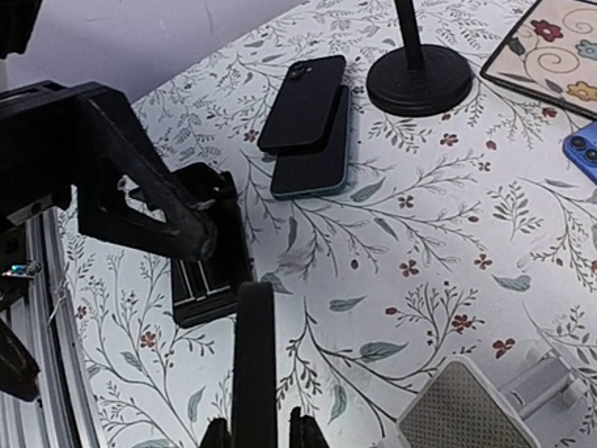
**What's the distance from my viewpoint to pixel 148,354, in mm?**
About 337 mm

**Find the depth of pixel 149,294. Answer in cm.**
About 37.5 cm

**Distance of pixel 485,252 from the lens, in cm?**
About 30.7 cm

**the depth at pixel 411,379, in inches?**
About 10.6 in

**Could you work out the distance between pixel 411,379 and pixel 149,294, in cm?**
About 23.2 cm

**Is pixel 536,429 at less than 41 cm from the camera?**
Yes

